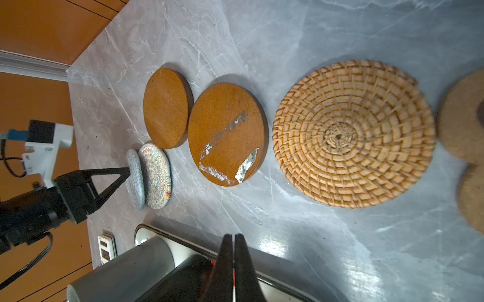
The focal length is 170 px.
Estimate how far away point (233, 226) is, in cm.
20.9
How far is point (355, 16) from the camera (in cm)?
12.5
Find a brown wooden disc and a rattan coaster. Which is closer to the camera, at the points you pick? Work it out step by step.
Brown wooden disc: at (227, 125), depth ~ 18.6 cm
Rattan coaster: at (353, 130), depth ~ 12.8 cm
Depths: 12.8 < 18.6
Closer: rattan coaster
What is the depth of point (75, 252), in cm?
57.5
